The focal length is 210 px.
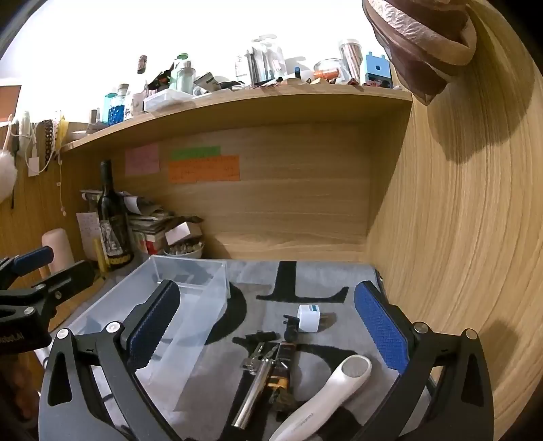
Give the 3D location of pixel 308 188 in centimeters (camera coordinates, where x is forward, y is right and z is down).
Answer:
(47.6, 9.9, -8.6)

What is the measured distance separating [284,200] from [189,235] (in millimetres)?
244

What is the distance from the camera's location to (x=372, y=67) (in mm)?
241

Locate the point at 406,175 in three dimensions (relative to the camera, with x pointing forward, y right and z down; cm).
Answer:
(26.1, 21.4, -7.5)

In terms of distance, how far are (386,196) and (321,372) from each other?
1.052ft

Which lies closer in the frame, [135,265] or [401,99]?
[401,99]

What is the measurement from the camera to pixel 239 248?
544 millimetres

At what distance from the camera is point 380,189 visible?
1.235 ft

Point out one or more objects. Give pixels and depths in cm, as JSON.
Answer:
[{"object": "white plug adapter", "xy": [309, 317], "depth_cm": 27.2}, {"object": "dark brown vial", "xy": [281, 370], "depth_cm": 20.4}, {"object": "metal tube", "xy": [254, 390], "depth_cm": 17.5}]

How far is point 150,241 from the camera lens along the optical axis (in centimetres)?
45.9

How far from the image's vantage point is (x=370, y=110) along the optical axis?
0.287 metres

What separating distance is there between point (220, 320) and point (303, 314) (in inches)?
5.27

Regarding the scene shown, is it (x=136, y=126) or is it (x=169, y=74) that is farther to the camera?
(x=169, y=74)

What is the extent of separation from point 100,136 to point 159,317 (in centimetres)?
41.3

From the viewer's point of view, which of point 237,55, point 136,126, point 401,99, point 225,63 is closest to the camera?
point 401,99

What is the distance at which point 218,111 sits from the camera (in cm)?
29.1

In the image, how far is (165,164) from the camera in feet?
1.678

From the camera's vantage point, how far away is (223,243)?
21.56 inches
